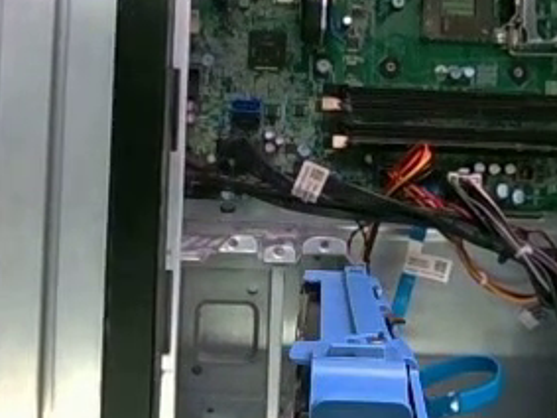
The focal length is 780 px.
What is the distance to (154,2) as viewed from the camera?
0.29 metres

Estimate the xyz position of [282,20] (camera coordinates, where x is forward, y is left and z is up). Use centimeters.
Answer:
(44.6, -0.2, 10.8)

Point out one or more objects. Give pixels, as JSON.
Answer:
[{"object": "case", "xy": [457, 381]}]

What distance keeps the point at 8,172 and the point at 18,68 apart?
0.203 ft

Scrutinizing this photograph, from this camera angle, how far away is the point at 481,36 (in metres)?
0.44

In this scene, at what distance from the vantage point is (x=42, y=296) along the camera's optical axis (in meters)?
0.47

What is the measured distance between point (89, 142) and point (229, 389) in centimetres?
16.6

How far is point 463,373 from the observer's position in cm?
34.7

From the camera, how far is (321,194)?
1.240ft

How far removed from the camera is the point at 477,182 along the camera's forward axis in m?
0.42

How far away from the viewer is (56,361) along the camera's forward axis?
46.6 centimetres

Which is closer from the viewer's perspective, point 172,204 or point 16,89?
point 172,204

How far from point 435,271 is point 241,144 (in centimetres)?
12.1

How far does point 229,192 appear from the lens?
409 mm

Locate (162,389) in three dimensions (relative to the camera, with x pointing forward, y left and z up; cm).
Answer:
(30.1, 4.4, -6.8)

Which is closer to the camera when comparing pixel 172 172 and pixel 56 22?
pixel 172 172

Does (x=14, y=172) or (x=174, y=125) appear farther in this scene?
(x=14, y=172)

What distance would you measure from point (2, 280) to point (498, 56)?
12.52 inches
